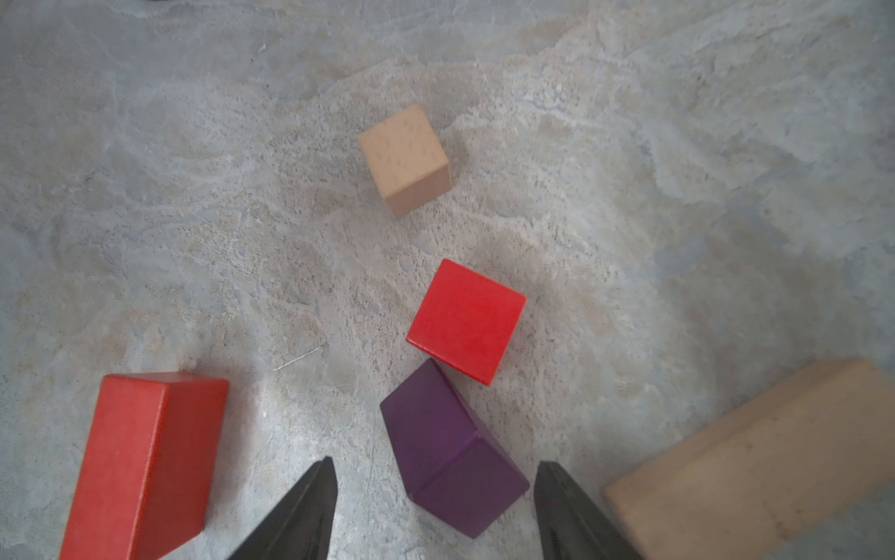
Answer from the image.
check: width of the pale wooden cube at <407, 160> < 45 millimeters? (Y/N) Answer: Y
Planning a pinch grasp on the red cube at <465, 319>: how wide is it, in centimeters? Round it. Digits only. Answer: 3
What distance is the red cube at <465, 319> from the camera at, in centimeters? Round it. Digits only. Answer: 10
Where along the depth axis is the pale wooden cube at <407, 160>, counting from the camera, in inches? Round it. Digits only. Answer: 5
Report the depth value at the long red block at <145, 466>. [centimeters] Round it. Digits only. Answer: 11
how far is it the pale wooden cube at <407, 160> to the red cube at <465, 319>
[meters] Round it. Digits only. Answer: 0.07
